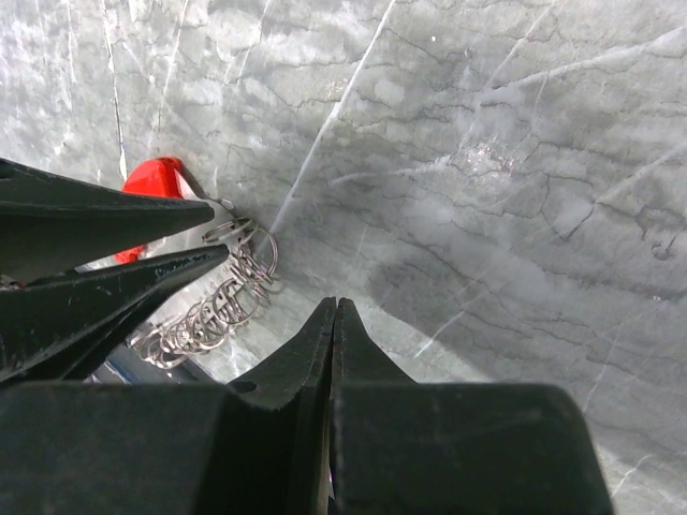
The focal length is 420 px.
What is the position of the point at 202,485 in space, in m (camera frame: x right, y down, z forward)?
(-0.011, 0.017, 0.030)

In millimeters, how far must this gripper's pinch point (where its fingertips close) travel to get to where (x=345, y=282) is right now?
18

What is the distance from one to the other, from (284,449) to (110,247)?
5.43 inches

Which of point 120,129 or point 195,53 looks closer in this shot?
point 195,53

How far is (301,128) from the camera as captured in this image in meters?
0.148

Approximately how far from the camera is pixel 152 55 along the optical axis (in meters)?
0.181

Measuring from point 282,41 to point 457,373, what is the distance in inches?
5.06

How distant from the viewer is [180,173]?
20.2 cm

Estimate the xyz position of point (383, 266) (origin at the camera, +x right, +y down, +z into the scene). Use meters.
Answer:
(0.011, 0.004, 0.150)

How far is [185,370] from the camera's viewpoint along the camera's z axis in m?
0.299

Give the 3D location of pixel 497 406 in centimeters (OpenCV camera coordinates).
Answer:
(1.1, 1.2, 3.3)

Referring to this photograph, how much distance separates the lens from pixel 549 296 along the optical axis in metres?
0.119

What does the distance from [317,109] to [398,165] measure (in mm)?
35

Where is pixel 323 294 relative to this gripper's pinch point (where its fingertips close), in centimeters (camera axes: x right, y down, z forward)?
(-0.6, -0.2, 2.6)

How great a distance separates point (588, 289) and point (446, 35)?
76mm

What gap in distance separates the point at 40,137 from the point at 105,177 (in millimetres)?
84

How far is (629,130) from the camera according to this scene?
0.093 meters

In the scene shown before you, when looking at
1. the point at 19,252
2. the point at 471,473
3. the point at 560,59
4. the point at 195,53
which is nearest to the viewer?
the point at 471,473

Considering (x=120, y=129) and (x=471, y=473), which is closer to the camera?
(x=471, y=473)

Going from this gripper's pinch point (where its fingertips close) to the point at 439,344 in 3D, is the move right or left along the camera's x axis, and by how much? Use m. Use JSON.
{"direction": "right", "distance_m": 0.036}

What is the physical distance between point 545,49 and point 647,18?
1.9cm

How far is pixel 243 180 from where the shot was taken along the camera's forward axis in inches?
7.01

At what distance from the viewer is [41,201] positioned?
11.7 cm

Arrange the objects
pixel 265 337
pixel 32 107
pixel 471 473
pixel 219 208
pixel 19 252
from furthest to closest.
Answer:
1. pixel 32 107
2. pixel 265 337
3. pixel 219 208
4. pixel 19 252
5. pixel 471 473

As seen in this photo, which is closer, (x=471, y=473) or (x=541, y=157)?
(x=471, y=473)

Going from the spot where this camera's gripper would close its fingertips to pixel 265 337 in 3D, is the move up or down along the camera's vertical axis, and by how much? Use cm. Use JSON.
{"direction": "down", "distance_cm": 2.3}

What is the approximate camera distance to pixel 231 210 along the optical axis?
191 mm
